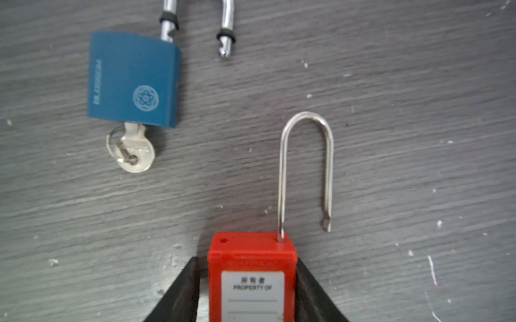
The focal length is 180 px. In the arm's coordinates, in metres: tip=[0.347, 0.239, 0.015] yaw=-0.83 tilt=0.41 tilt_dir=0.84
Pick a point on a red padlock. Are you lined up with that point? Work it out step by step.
Red padlock: at (251, 278)
Spot straight below the gripper: (244, 265)
Error right in the picture ≈ 0.004 m
Error up in the picture ≈ 0.004 m
Picture right, in the arm's axes = (cos(yaw), sin(yaw)) = (cos(-0.83), sin(-0.83)) = (0.675, -0.738)
Picture up, in the arm's axes = (-sin(yaw), cos(yaw)) = (0.738, 0.675)
Move = error right * picture right + error up * picture up = 0.004 * (0.675, -0.738) + 0.004 * (0.738, 0.675) = (0.006, 0.000) m
Target = tip + move = (0.347, 0.239) + (0.006, 0.000) = (0.353, 0.239) m
Distance to move = sqrt(0.006^2 + 0.000^2) = 0.006 m
Lined up (within 0.02 m)? 0.006 < 0.02, so yes
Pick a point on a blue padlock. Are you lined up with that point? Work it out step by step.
Blue padlock: at (131, 80)
Spot straight below the gripper: (244, 265)
Error right in the picture ≈ -0.048 m
Error up in the picture ≈ 0.084 m
Picture right, in the arm's axes = (cos(yaw), sin(yaw)) = (cos(-0.83), sin(-0.83)) = (0.675, -0.738)
Picture up, in the arm's axes = (-sin(yaw), cos(yaw)) = (0.738, 0.675)
Move = error right * picture right + error up * picture up = -0.048 * (0.675, -0.738) + 0.084 * (0.738, 0.675) = (0.030, 0.092) m
Target = tip + move = (0.347, 0.239) + (0.030, 0.092) = (0.377, 0.331) m
Distance to move = sqrt(0.030^2 + 0.092^2) = 0.097 m
Lined up (within 0.02 m)? 0.097 >= 0.02, so no
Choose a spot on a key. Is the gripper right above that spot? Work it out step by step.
Key: at (138, 150)
Spot straight below the gripper: (244, 265)
Error right in the picture ≈ -0.049 m
Error up in the picture ≈ 0.056 m
Picture right, in the arm's axes = (cos(yaw), sin(yaw)) = (cos(-0.83), sin(-0.83)) = (0.675, -0.738)
Picture up, in the arm's axes = (-sin(yaw), cos(yaw)) = (0.738, 0.675)
Move = error right * picture right + error up * picture up = -0.049 * (0.675, -0.738) + 0.056 * (0.738, 0.675) = (0.008, 0.074) m
Target = tip + move = (0.347, 0.239) + (0.008, 0.074) = (0.355, 0.313) m
Distance to move = sqrt(0.008^2 + 0.074^2) = 0.074 m
Lined up (within 0.02 m)? 0.074 >= 0.02, so no
